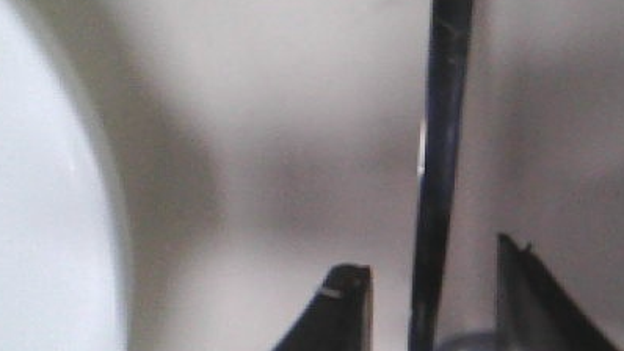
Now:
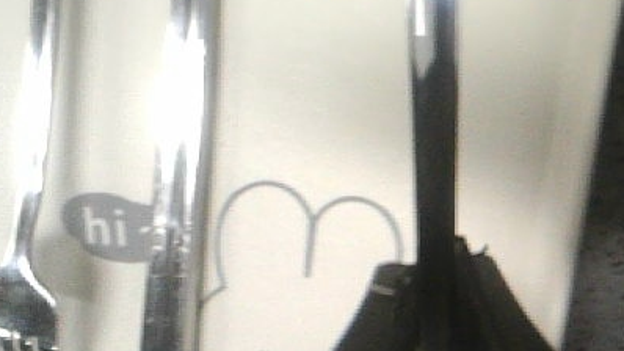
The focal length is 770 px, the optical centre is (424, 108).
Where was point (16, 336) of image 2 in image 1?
out of view
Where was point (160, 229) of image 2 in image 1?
out of view
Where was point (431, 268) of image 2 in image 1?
on the gripper
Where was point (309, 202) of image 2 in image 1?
out of view
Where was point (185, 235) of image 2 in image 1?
out of view
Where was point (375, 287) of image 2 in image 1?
on the gripper
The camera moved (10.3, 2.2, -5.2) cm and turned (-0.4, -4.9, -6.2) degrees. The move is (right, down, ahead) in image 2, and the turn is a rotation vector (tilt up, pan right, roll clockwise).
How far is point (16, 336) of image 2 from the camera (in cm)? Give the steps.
In image 1: out of view, so can't triangulate
Estimated depth: about 19.7 cm
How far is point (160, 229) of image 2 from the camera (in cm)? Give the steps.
In image 1: out of view, so can't triangulate
Estimated depth: about 19.9 cm
